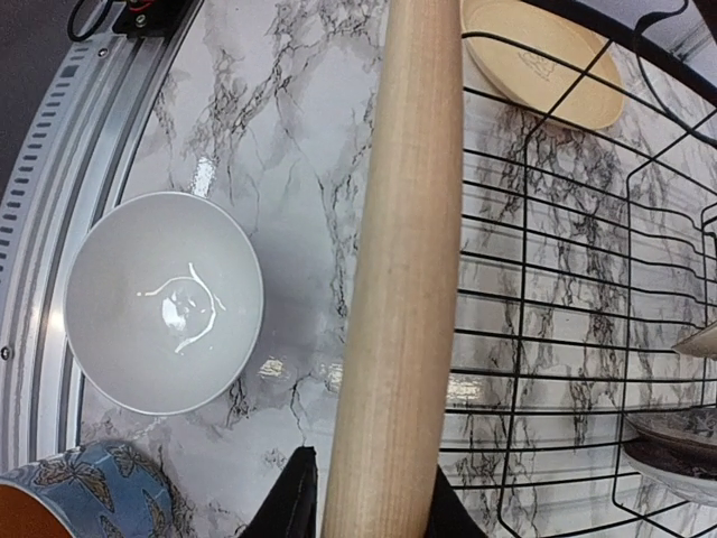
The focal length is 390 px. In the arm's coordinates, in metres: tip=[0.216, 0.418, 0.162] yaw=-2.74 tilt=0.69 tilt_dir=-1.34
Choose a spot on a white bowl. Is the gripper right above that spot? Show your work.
White bowl: pixel (165, 296)
Spot straight below the gripper: (358, 459)
Gap right in the picture: about -0.103 m
Gap up in the picture: about 0.062 m
Picture right, in the arm's axes = (cos(yaw), sin(yaw)) = (cos(-2.74), sin(-2.74)) = (-0.920, -0.391)
Picture up, in the arm's axes = (-sin(yaw), cos(yaw)) = (0.391, -0.920)
Move = gap right * picture right + gap up * picture up = -0.103 * (-0.920, -0.391) + 0.062 * (0.391, -0.920) = (0.119, -0.017) m
Target = tip + move = (0.216, 0.418) + (0.119, -0.017) = (0.335, 0.401) m
Length of the move = sqrt(0.119^2 + (-0.017)^2) = 0.120 m
Lined up (within 0.02 m)? 0.120 >= 0.02, so no
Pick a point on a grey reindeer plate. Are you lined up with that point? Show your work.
Grey reindeer plate: pixel (641, 453)
Spot straight below the gripper: (358, 459)
Gap right in the picture: about 0.261 m
Gap up in the picture: about -0.076 m
Picture right, in the arm's axes = (cos(yaw), sin(yaw)) = (cos(-2.74), sin(-2.74)) = (-0.920, -0.391)
Picture up, in the arm's axes = (-sin(yaw), cos(yaw)) = (0.391, -0.920)
Move = gap right * picture right + gap up * picture up = 0.261 * (-0.920, -0.391) + (-0.076) * (0.391, -0.920) = (-0.270, -0.032) m
Target = tip + move = (0.216, 0.418) + (-0.270, -0.032) = (-0.054, 0.386) m
Length of the move = sqrt((-0.270)^2 + (-0.032)^2) = 0.272 m
Lined up (within 0.02 m)? 0.272 >= 0.02, so no
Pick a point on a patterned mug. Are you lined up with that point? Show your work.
Patterned mug: pixel (98, 488)
Spot straight below the gripper: (358, 459)
Gap right in the picture: about -0.122 m
Gap up in the picture: about -0.048 m
Picture right, in the arm's axes = (cos(yaw), sin(yaw)) = (cos(-2.74), sin(-2.74)) = (-0.920, -0.391)
Picture up, in the arm's axes = (-sin(yaw), cos(yaw)) = (0.391, -0.920)
Move = gap right * picture right + gap up * picture up = -0.122 * (-0.920, -0.391) + (-0.048) * (0.391, -0.920) = (0.093, 0.092) m
Target = tip + move = (0.216, 0.418) + (0.093, 0.092) = (0.309, 0.510) m
Length of the move = sqrt(0.093^2 + 0.092^2) = 0.131 m
Lined up (within 0.02 m)? 0.131 >= 0.02, so no
